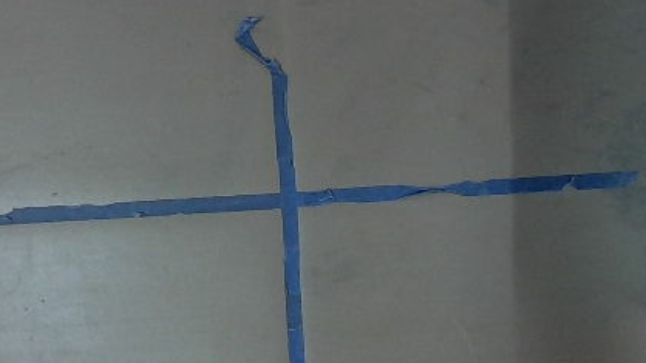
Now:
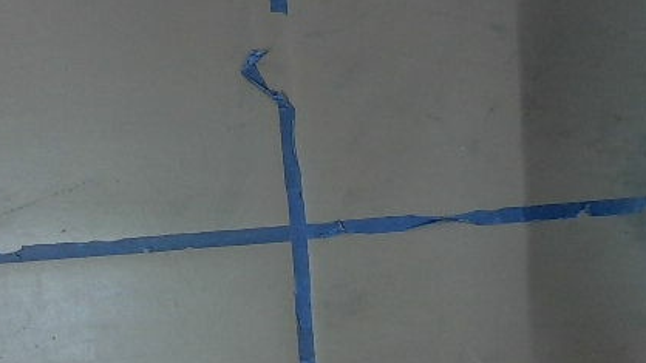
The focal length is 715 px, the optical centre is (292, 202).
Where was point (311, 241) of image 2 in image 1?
[301, 209]
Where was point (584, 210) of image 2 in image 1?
[570, 183]
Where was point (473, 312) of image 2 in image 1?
[459, 282]
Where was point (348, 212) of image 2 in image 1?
[338, 181]
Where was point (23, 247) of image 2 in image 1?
[14, 210]
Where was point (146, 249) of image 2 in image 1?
[136, 214]
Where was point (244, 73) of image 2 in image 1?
[238, 39]
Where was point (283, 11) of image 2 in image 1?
out of view
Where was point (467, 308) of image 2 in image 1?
[453, 278]
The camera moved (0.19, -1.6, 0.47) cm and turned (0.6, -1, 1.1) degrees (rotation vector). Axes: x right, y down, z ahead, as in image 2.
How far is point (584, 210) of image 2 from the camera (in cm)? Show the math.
Match in image 1: (570, 183)
Lens distortion: small
With the camera's turn undone = (570, 183) rotated by (-0.6, 1, -1.1) degrees = (584, 185)
Parallax in y = 185 - 210 = -25 px
Pixels from centre = 185 - 202 = -17 px
Depth = (focal length * move down - pixels from centre * move ahead) / parallax = (715 * (-1.6) - (-17) * 0.47) / (-25) = (-1144 - (-7.99)) / (-25) = -1136.01 / (-25) = 45.4 cm
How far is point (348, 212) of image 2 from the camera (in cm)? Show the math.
Match in image 1: (338, 181)
Lens distortion: small
With the camera's turn undone = (338, 181) rotated by (-0.6, 1, -1.1) degrees = (350, 187)
Parallax in y = 187 - 212 = -25 px
Pixels from centre = 187 - 202 = -15 px
Depth = (focal length * move down - pixels from centre * move ahead) / parallax = (715 * (-1.6) - (-15) * 0.47) / (-25) = (-1144 - (-7.05)) / (-25) = -1136.95 / (-25) = 45.5 cm
